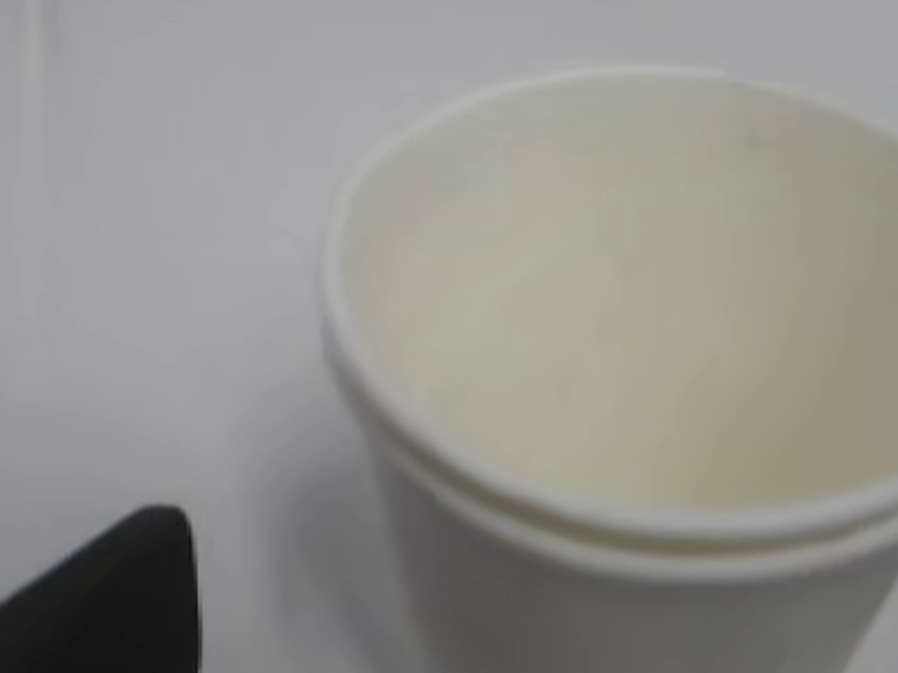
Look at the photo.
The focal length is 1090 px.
- required lateral move for the cup at column 679, row 336: Right
- approach-axis distance from the jaw tips to the cup at column 679, row 336: 0.041 m
